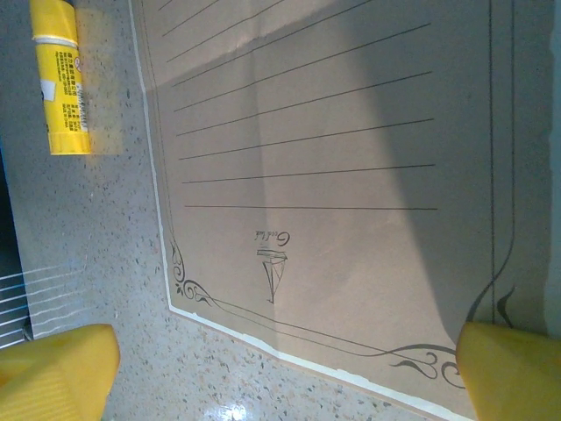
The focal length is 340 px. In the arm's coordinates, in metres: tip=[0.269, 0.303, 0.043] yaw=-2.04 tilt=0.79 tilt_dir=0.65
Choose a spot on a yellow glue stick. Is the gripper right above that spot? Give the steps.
Yellow glue stick: at (53, 21)
Going straight down, the gripper lands at: (351, 305)
Offset right in the picture ≈ -0.210 m
Offset up in the picture ≈ 0.141 m
Picture right, in the arm's axes = (cos(yaw), sin(yaw)) = (cos(-2.04), sin(-2.04)) = (-0.452, -0.892)
Picture up, in the arm's axes = (-sin(yaw), cos(yaw)) = (0.892, -0.452)
Move = offset right × picture right + offset up × picture up = -0.210 × (-0.452, -0.892) + 0.141 × (0.892, -0.452) = (0.221, 0.124) m
Target = tip + move = (0.269, 0.303) + (0.221, 0.124) = (0.490, 0.427) m
Length of the move = √(0.221² + 0.124²) = 0.253 m
Lined up (within 0.02 m)? 0.253 ≥ 0.02, so no
